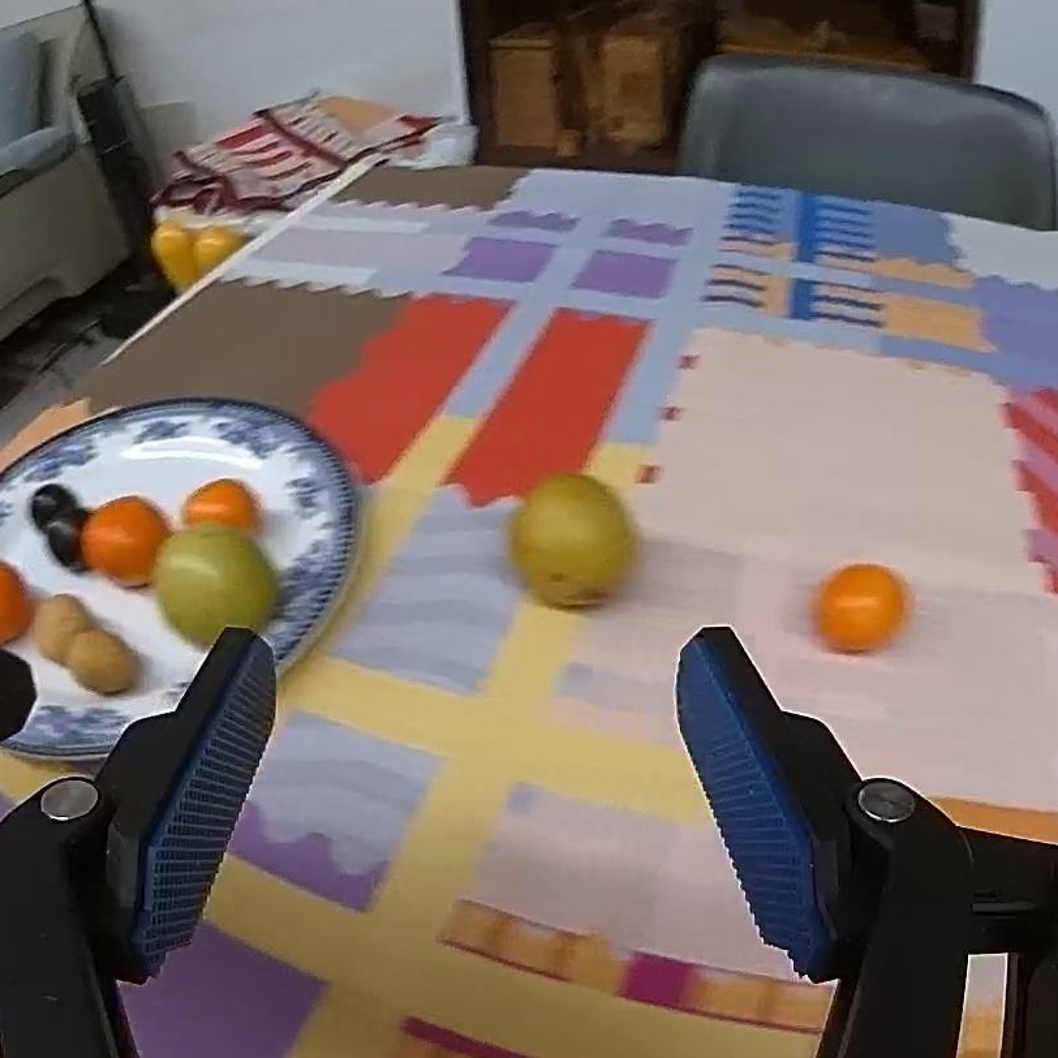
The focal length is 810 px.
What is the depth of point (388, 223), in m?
0.62
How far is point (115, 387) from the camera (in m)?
0.46
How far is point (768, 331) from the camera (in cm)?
45.1
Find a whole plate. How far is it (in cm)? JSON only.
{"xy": [163, 448], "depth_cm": 39.4}
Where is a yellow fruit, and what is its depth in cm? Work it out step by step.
Position in the image: (568, 537)
Edge pixels: (541, 482), (601, 601)
Size in the image = √((601 - 541)² + (601 - 482)²) = 133 px
True size ≈ 4.8 cm
Depth = focal length × true size / size in the image = 810 × 4.8 / 133 = 29.2 cm
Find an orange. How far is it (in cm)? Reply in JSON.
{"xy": [857, 607], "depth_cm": 25.5}
